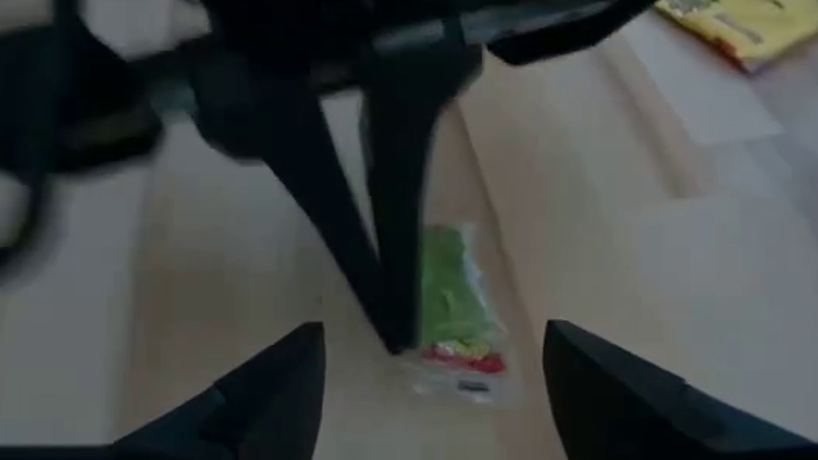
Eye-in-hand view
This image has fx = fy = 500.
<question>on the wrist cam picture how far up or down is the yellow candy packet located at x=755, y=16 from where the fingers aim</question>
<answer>3.2 inches up</answer>
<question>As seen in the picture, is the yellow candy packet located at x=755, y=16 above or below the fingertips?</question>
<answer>above</answer>
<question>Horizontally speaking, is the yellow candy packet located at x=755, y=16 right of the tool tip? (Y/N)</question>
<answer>Y</answer>
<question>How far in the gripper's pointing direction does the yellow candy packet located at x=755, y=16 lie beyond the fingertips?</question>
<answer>6.8 inches</answer>
